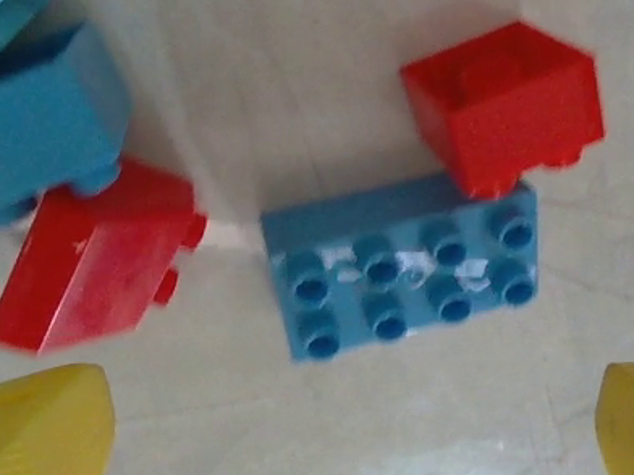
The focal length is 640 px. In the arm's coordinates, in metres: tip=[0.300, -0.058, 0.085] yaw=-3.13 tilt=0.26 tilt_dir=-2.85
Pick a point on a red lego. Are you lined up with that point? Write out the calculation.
Red lego: pixel (505, 102)
Spot straight below the gripper: (291, 225)
Offset right in the picture ≈ 0.039 m
Offset up in the picture ≈ 0.032 m
Picture right, in the arm's axes = (cos(yaw), sin(yaw)) = (cos(-3.13), sin(-3.13)) = (-1.000, -0.012)
Picture up, in the arm's axes = (-sin(yaw), cos(yaw)) = (0.012, -1.000)
Move = offset right * picture right + offset up * picture up = 0.039 * (-1.000, -0.012) + 0.032 * (0.012, -1.000) = (-0.039, -0.032) m
Goal = tip + move = (0.300, -0.058) + (-0.039, -0.032) = (0.261, -0.090) m
Distance to move = sqrt((-0.039)^2 + (-0.032)^2) = 0.050 m
Lined up (within 0.02 m)? 0.050 >= 0.02, so no
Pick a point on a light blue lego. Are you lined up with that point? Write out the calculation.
Light blue lego: pixel (44, 121)
Spot straight below the gripper: (291, 225)
Offset right in the picture ≈ -0.043 m
Offset up in the picture ≈ 0.033 m
Picture right, in the arm's axes = (cos(yaw), sin(yaw)) = (cos(-3.13), sin(-3.13)) = (-1.000, -0.012)
Picture up, in the arm's axes = (-sin(yaw), cos(yaw)) = (0.012, -1.000)
Move = offset right * picture right + offset up * picture up = -0.043 * (-1.000, -0.012) + 0.033 * (0.012, -1.000) = (0.043, -0.032) m
Goal = tip + move = (0.300, -0.058) + (0.043, -0.032) = (0.343, -0.090) m
Distance to move = sqrt(0.043^2 + (-0.032)^2) = 0.054 m
Lined up (within 0.02 m)? 0.054 >= 0.02, so no
